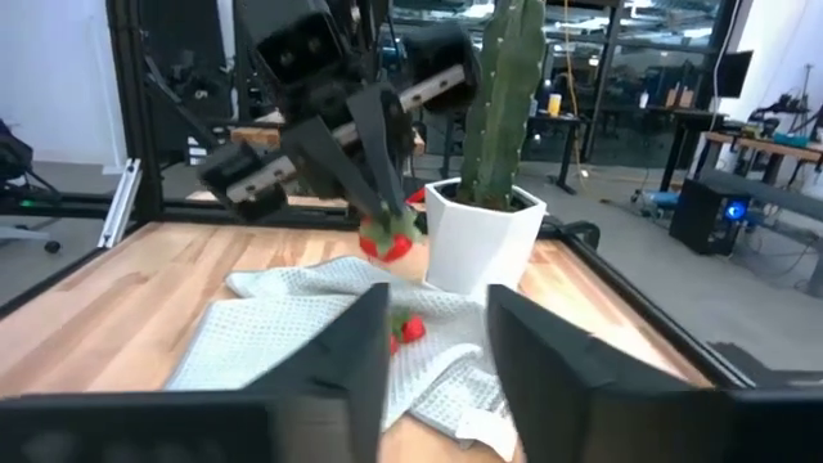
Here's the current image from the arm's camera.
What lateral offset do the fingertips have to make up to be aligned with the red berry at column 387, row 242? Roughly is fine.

0.02 m to the left

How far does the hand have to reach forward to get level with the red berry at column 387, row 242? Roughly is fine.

0.12 m

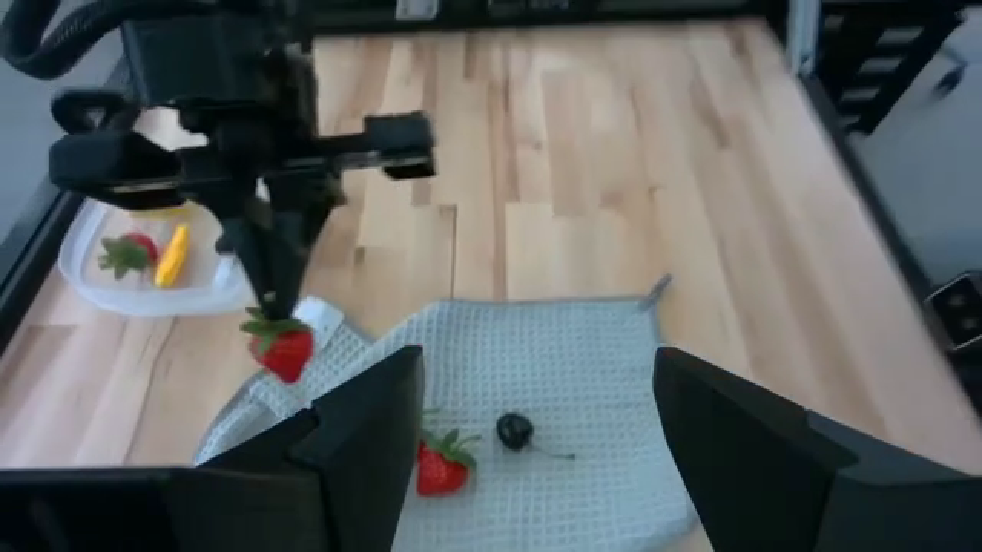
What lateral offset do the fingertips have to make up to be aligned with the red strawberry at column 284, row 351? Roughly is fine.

0.12 m to the left

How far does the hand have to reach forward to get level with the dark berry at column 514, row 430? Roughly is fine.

0.18 m

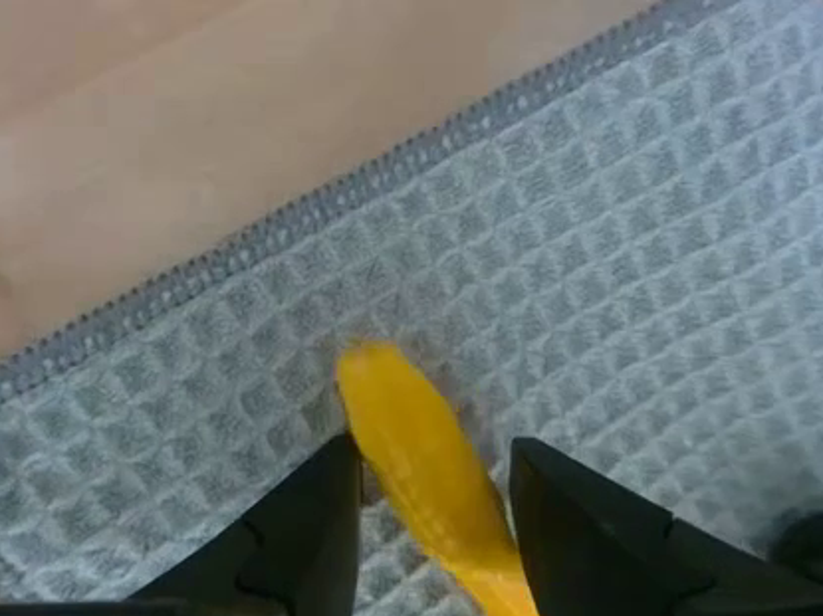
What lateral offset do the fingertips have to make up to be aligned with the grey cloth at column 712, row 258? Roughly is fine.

0.05 m to the right

